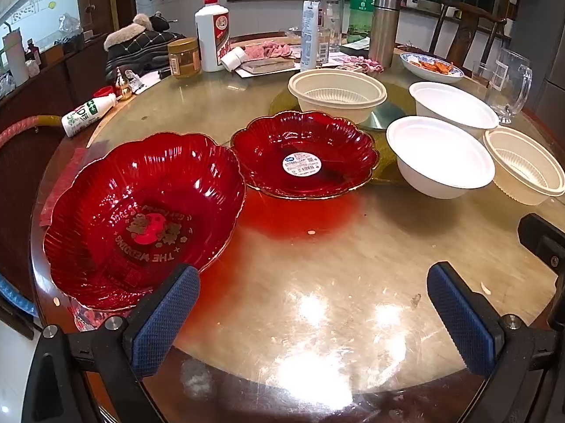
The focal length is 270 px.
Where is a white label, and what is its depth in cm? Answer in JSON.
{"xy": [300, 164], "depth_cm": 30.9}
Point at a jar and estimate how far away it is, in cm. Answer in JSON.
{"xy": [183, 51], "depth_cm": 48.7}
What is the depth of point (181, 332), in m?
0.19
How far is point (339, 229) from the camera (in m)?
0.29
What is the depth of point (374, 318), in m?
0.22
